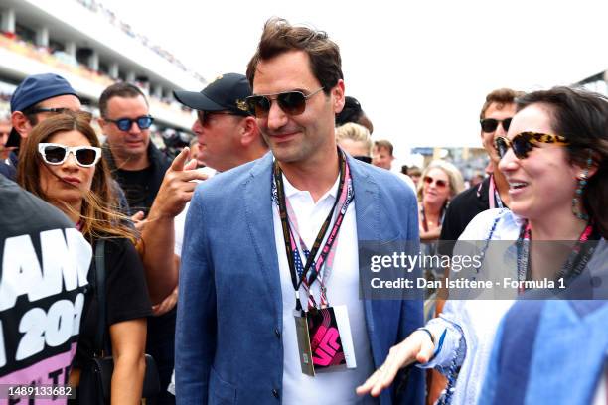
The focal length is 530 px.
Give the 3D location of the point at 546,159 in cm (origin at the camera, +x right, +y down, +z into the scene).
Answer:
(83, -15, 181)

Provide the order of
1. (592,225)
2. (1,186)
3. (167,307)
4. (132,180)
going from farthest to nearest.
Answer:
(132,180) → (167,307) → (592,225) → (1,186)

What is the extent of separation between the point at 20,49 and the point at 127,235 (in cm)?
3206

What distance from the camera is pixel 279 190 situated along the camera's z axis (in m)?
2.06

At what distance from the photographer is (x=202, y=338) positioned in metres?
2.02

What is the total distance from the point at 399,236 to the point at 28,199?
128 cm

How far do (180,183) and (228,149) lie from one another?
73 centimetres

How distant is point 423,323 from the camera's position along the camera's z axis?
207cm

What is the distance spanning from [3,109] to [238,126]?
79.2 feet

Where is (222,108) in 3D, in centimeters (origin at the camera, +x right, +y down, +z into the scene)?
(-47, -54, 302)

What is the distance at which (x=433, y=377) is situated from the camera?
2.70 metres

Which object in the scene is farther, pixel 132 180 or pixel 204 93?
pixel 132 180

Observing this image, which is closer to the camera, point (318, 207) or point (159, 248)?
point (318, 207)

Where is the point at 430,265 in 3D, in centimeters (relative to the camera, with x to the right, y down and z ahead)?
(66, 33, 274)

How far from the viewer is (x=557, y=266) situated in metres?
1.82

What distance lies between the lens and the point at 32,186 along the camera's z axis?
7.45 ft

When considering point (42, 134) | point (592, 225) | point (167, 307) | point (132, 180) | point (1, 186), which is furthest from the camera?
point (132, 180)

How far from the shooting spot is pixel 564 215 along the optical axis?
1.83m

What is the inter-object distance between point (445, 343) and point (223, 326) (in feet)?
2.62

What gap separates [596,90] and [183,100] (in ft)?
6.97

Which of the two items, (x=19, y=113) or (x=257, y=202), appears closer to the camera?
(x=257, y=202)

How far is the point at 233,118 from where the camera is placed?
3021 millimetres

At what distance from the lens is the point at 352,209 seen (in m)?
2.07
